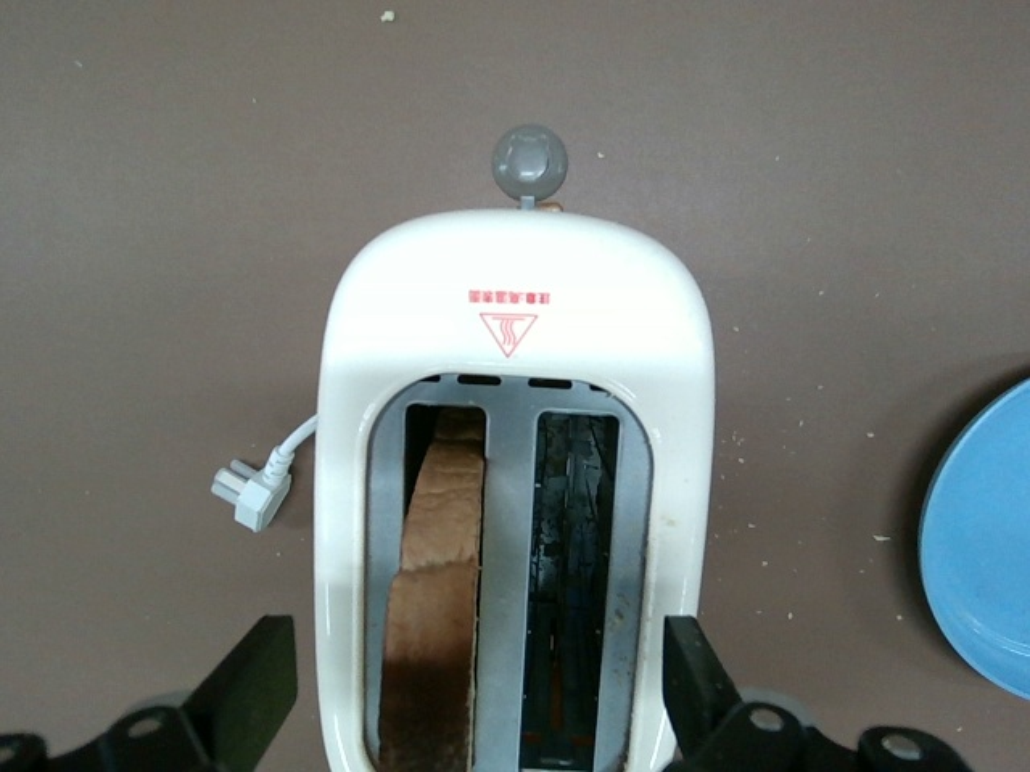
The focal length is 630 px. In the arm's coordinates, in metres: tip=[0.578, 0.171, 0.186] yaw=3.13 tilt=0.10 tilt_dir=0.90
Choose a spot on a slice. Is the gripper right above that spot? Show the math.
Slice: at (436, 597)
Where the gripper would land: (481, 628)
Error right in the picture ≈ -0.006 m
Error up in the picture ≈ 0.021 m
Picture right, in the arm's axes = (cos(yaw), sin(yaw)) = (cos(3.13), sin(3.13)) = (-1.000, 0.012)
Picture up, in the arm's axes = (-sin(yaw), cos(yaw)) = (-0.012, -1.000)
Move = error right × picture right + error up × picture up = -0.006 × (-1.000, 0.012) + 0.021 × (-0.012, -1.000) = (0.006, -0.021) m
New position = tip + move = (0.578, 0.171) + (0.006, -0.021) = (0.584, 0.150) m
Length of the move = √(0.006² + (-0.021)²) = 0.022 m
Lined up (within 0.02 m)? 0.022 ≥ 0.02, so no
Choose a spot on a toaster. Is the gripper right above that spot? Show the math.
Toaster: at (515, 370)
Where the gripper would land: (481, 628)
Error right in the picture ≈ 0.008 m
Error up in the picture ≈ 0.063 m
Picture right, in the arm's axes = (cos(yaw), sin(yaw)) = (cos(3.13), sin(3.13)) = (-1.000, 0.012)
Picture up, in the arm's axes = (-sin(yaw), cos(yaw)) = (-0.012, -1.000)
Move = error right × picture right + error up × picture up = 0.008 × (-1.000, 0.012) + 0.063 × (-0.012, -1.000) = (-0.009, -0.063) m
New position = tip + move = (0.578, 0.171) + (-0.009, -0.063) = (0.569, 0.108) m
Length of the move = √((-0.009)² + (-0.063)²) = 0.064 m
Lined up (within 0.02 m)? 0.064 ≥ 0.02, so no
